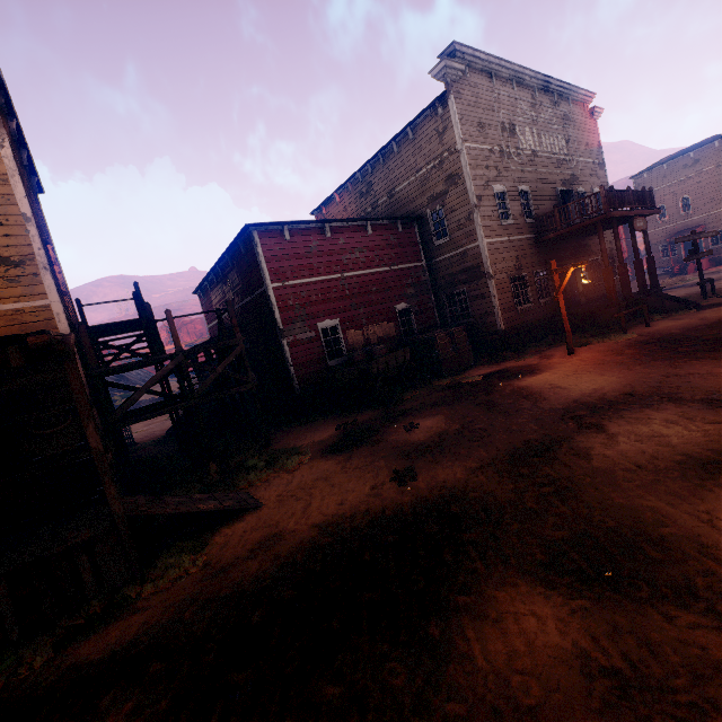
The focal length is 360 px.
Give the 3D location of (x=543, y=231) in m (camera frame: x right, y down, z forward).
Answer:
(8.60, -6.09, 17.03)

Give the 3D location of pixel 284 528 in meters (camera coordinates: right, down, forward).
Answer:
(-1.21, 2.66, 5.73)

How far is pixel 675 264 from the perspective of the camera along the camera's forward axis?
37344 mm

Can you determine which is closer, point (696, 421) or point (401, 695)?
point (401, 695)

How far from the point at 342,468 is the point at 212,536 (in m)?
2.72

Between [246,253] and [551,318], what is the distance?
1425 cm

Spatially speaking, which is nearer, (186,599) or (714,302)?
(186,599)

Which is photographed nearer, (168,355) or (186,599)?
(186,599)

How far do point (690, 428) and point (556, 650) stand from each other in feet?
15.6

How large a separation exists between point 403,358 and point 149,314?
27.5 ft

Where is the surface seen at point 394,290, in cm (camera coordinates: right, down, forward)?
(148, -314, 1606)

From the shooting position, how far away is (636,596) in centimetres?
306

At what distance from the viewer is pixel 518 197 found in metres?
16.9

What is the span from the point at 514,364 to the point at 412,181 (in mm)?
10055

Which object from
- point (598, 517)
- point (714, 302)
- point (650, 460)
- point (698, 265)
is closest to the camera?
point (598, 517)

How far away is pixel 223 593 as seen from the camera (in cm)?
450

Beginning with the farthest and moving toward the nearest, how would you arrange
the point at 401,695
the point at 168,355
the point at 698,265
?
1. the point at 698,265
2. the point at 168,355
3. the point at 401,695

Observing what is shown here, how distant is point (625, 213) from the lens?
15.5m

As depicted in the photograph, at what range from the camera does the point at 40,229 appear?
9445 mm

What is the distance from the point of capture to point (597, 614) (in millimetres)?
2994

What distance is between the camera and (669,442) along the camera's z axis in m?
5.38

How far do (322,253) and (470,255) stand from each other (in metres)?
6.52

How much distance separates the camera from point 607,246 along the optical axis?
72.0ft
